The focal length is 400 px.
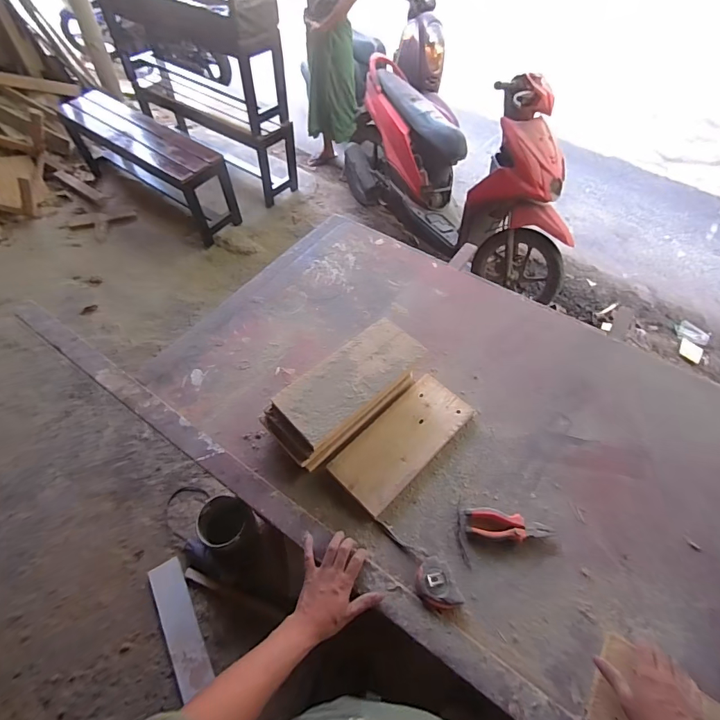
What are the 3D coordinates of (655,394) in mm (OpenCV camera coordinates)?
(704, 82, 960)

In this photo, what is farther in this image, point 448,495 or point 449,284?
point 449,284

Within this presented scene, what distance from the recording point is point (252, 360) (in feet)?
3.300

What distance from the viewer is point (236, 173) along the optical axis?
260.4 cm

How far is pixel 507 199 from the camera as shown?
2.120 meters

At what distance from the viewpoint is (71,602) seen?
1544 mm

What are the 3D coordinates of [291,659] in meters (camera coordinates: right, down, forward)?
(-0.094, 0.412, 0.555)

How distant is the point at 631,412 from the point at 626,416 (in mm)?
18

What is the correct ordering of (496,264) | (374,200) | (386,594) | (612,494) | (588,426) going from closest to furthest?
1. (386,594)
2. (612,494)
3. (588,426)
4. (496,264)
5. (374,200)

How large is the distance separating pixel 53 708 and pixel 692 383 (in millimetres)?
2202

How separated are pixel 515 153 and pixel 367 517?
6.055ft

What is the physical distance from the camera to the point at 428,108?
2.351m

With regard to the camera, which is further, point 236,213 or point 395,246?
point 236,213

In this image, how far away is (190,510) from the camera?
5.436 ft

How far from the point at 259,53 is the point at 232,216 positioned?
0.910 m

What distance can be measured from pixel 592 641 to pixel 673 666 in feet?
0.358

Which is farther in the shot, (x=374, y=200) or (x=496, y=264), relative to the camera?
(x=374, y=200)

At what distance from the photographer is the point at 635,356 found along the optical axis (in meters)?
1.016

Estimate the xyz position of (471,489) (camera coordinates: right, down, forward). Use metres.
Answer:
(0.227, 0.263, 0.821)

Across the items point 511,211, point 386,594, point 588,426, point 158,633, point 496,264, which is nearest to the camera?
point 386,594

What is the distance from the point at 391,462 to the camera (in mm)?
844

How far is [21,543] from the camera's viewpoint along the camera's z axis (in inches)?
62.07

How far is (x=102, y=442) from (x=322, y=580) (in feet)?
5.285
